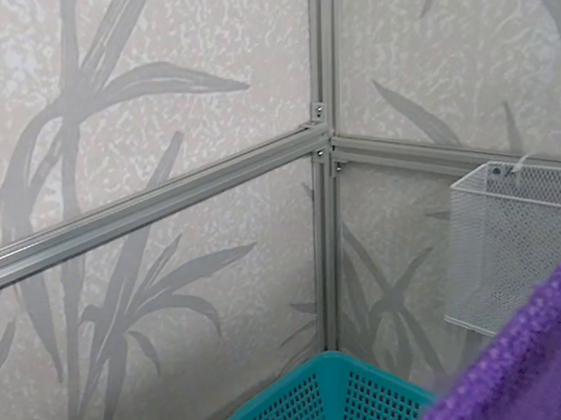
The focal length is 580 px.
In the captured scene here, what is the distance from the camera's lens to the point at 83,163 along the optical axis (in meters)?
0.680

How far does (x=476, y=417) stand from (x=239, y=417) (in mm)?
704

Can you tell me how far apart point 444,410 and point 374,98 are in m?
0.838

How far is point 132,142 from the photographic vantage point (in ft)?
2.386

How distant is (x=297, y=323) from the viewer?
1062 mm

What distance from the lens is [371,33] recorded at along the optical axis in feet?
2.942

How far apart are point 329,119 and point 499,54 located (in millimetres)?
258

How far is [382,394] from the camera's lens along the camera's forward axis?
844 mm

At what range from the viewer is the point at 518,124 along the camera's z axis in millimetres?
809

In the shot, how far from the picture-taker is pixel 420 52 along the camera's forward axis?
0.862 meters

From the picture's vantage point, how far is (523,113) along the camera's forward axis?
2.624 feet

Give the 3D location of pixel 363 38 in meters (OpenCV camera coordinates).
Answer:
(0.109, -0.223, 0.909)

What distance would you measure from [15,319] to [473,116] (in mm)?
632

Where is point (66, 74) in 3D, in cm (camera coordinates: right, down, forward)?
(-24.2, -13.9, 64.6)

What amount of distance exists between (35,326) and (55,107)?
0.794ft

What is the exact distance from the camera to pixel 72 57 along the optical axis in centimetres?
64.9

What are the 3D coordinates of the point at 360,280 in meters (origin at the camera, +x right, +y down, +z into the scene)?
(0.129, 0.119, 1.037)

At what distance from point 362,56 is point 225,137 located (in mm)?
232
